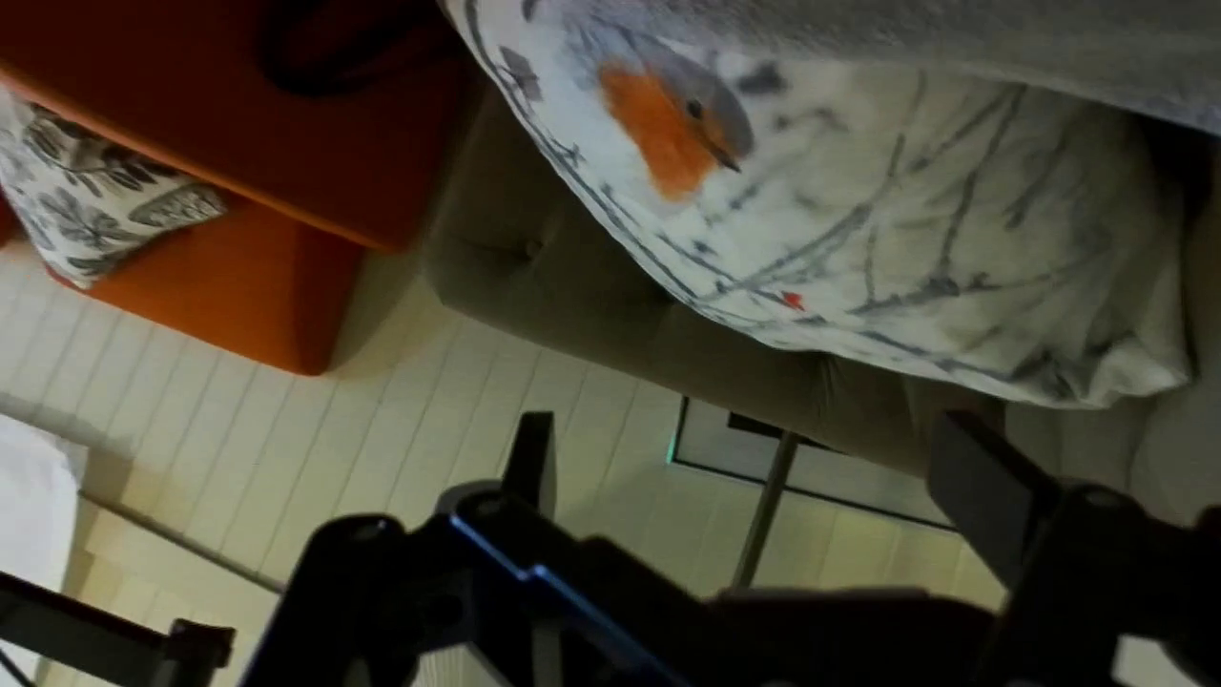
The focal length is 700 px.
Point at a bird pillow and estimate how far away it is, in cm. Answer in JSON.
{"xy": [859, 209], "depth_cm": 36.0}
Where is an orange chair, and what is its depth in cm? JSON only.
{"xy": [268, 285], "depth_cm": 110.6}
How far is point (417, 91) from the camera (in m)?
1.073
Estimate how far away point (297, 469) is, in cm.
121.4
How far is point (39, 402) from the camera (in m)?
1.337
